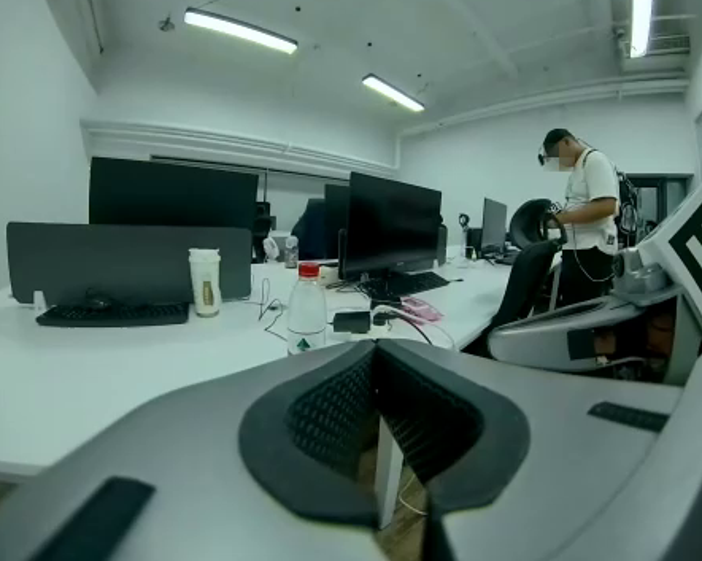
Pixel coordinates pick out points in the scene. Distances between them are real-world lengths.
Measure the point at 170,221 to the point at 340,137, straight line. 12.1 ft
distance camera the point at 504,96 8.6 ft
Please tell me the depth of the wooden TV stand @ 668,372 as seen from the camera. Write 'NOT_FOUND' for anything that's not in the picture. NOT_FOUND
